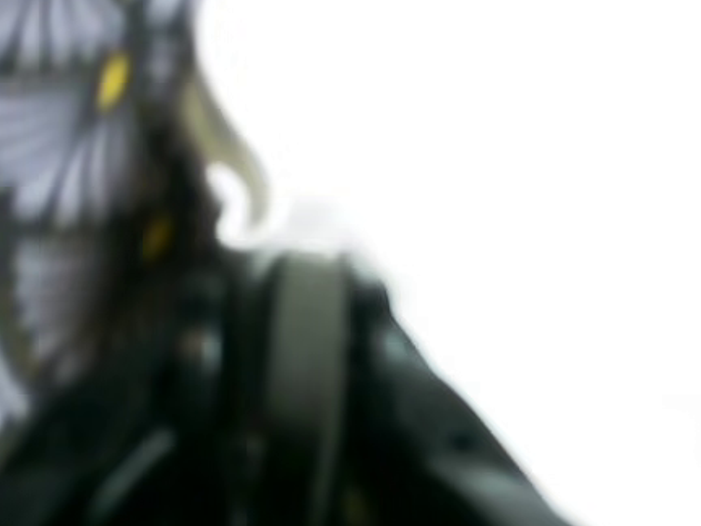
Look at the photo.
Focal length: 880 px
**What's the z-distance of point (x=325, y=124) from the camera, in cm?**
14.9 centimeters

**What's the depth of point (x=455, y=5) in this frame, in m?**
0.159 meters

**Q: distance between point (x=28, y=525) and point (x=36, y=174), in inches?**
3.2 inches

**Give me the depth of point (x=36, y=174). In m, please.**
0.137 meters

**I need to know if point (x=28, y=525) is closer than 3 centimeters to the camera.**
no

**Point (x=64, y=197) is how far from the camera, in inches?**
5.4 inches

